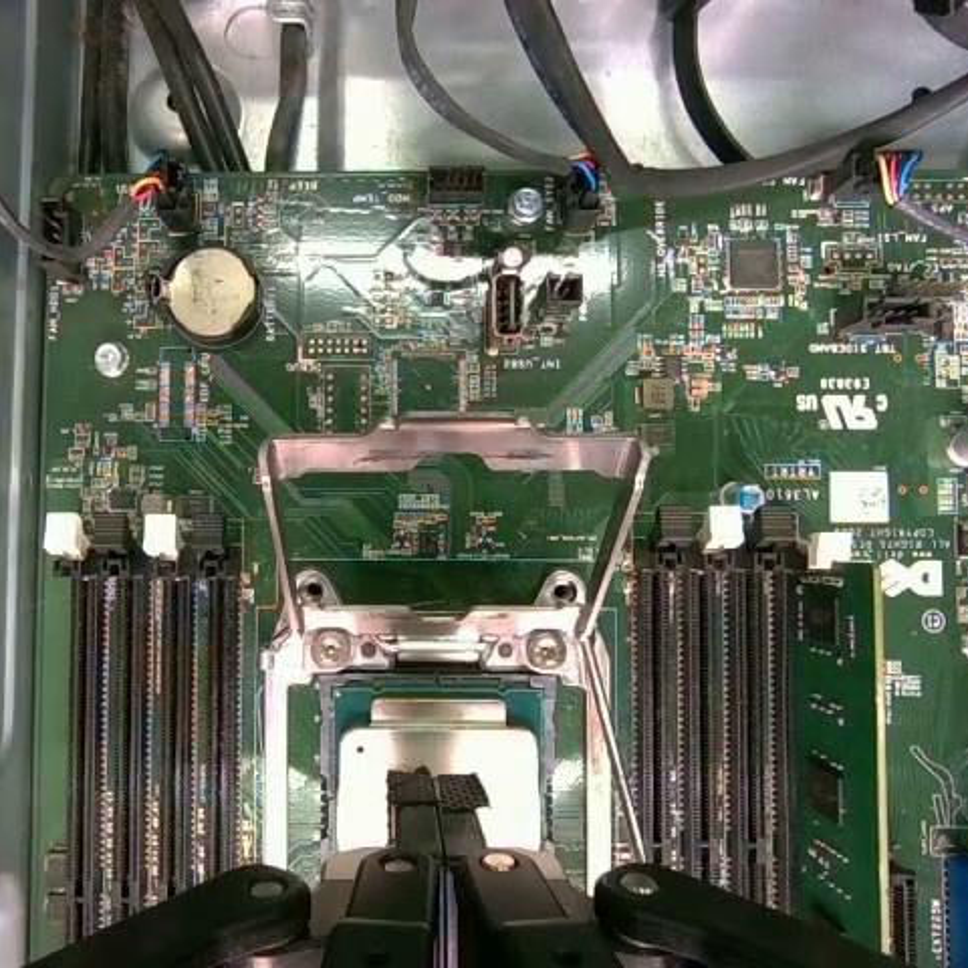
Operator: How wide does the hand have to open to take the white sticker seen at x=858, y=493, in millimetres? Roughly is fine.
Robot: 13
Operator: How far do you reckon the white sticker seen at x=858, y=493 is from the green motherboard seen at x=803, y=361, in millimetres? Roughly is fine.
Robot: 32
